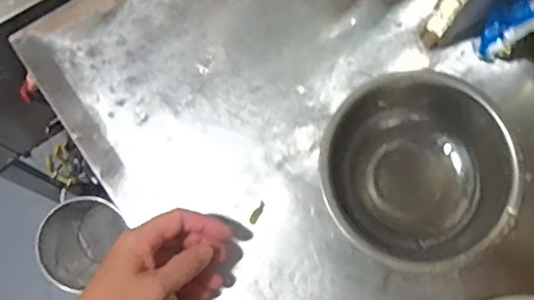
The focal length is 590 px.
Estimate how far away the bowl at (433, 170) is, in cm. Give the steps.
Opposite edges: (318, 166), (521, 166)
Real size ≈ 17.4 cm
Size in the image = 521 - 318 = 203 px
Depth = focal length * real size / size in the image = 590 * 17.4 / 203 = 50.6 cm
